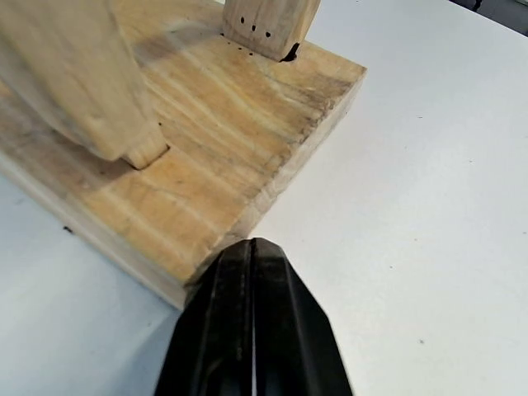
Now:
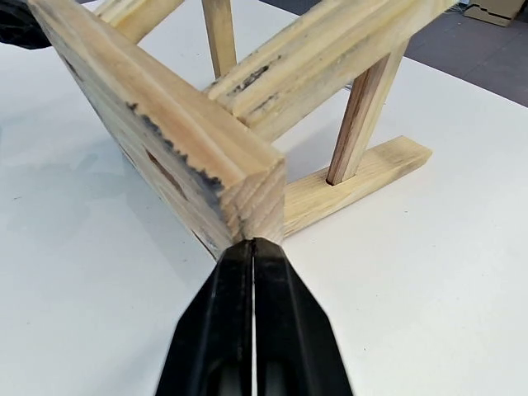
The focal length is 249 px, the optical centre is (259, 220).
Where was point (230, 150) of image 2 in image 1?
moved
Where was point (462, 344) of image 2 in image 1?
out of view
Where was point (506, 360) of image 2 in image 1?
out of view
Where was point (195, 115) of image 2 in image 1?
moved
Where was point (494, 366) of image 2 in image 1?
out of view
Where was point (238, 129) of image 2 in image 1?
moved
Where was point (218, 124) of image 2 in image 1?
moved
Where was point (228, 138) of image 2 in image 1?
moved
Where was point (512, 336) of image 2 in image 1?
out of view
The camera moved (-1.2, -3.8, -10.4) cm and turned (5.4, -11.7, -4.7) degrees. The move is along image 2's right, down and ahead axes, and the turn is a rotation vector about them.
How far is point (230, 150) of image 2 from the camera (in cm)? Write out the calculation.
Match in image 1: it moved, so can't triangulate
Depth by eye ≈ 7.8 cm
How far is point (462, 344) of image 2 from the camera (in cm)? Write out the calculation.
Match in image 1: out of view, so can't triangulate
Depth by eye ≈ 17.0 cm
